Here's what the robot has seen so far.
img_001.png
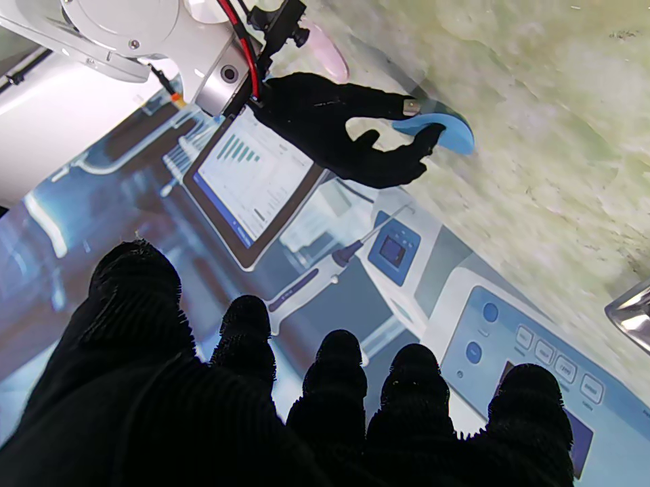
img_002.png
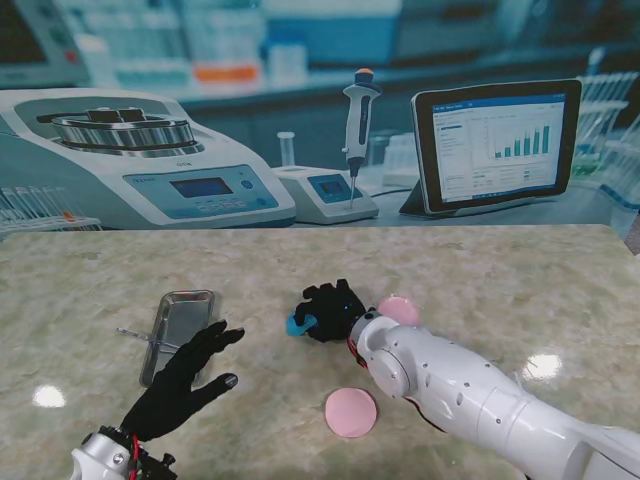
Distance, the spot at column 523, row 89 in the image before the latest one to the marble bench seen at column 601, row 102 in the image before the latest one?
4.9 cm

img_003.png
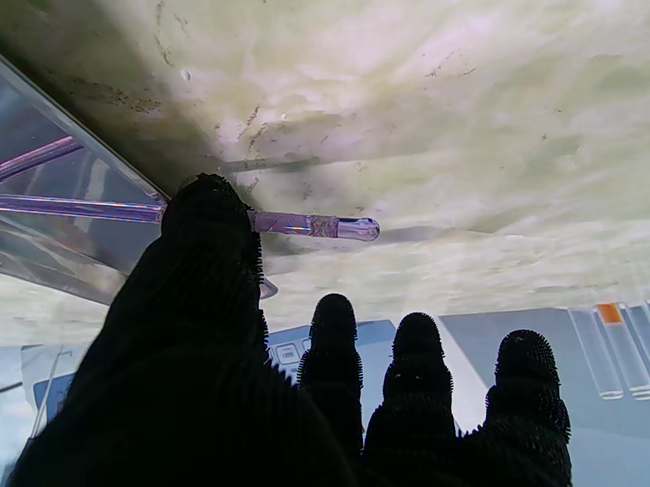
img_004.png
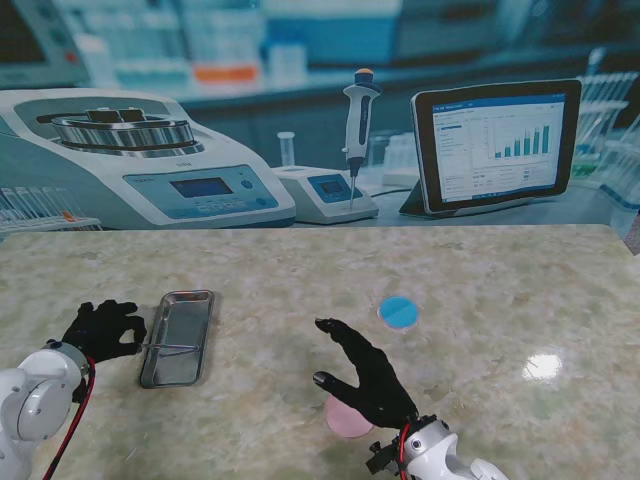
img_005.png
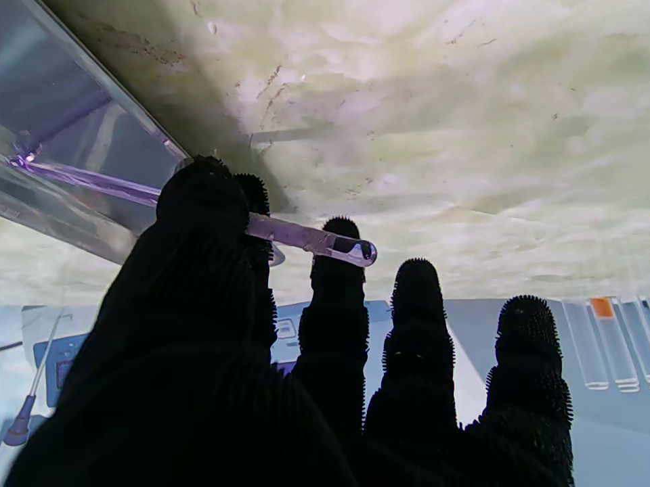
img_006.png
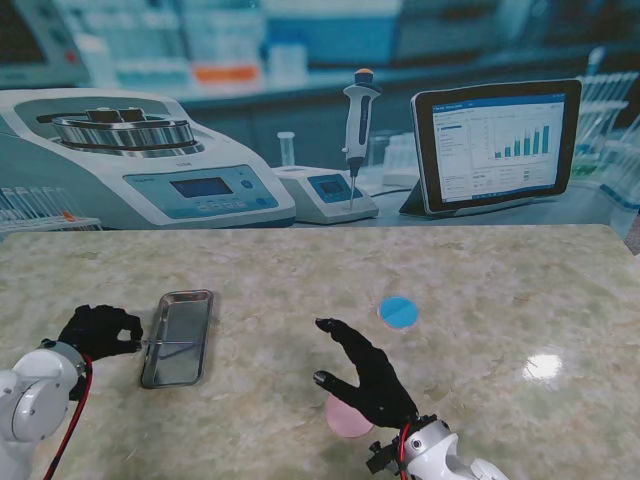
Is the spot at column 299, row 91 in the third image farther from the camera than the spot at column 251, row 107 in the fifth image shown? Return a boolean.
false

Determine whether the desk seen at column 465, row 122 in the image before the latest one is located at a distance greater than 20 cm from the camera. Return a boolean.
false

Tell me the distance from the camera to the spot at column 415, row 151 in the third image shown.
13.6 cm

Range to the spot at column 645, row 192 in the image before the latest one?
18.3 cm

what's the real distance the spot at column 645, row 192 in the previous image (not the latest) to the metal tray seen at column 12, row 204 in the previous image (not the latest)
29.9 cm

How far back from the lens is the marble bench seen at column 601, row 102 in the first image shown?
18.6 cm

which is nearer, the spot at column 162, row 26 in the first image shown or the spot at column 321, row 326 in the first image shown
the spot at column 162, row 26 in the first image shown

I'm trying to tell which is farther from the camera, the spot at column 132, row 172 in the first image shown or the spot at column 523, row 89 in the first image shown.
the spot at column 132, row 172 in the first image shown

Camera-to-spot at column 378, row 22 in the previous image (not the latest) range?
10.1 cm

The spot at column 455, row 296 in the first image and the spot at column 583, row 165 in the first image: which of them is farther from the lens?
the spot at column 455, row 296 in the first image

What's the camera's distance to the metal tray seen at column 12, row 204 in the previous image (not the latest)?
16.2 cm

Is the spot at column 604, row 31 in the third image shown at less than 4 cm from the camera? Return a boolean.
false

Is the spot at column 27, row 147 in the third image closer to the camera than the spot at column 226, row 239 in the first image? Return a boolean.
true

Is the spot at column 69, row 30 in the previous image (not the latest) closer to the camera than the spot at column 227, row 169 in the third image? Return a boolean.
true

